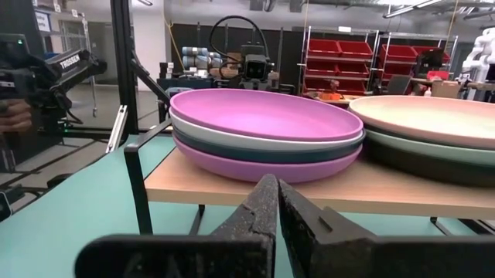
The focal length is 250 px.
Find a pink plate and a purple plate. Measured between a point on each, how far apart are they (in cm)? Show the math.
Pink plate: pixel (447, 120), depth ≈ 31.1 cm
Purple plate: pixel (260, 114), depth ≈ 31.8 cm
Offset across the image ≈ 23.5 cm
Depth offset = 31.8 − 31.1 = 0.7 cm
Total distance = √(offset across the image² + depth offset²) = √(23.5² + 0.7²) = 23.5 cm
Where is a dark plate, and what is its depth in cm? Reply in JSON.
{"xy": [445, 171], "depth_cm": 20.9}
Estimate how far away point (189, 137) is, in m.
0.199
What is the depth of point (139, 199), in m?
0.195
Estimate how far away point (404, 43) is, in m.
3.482
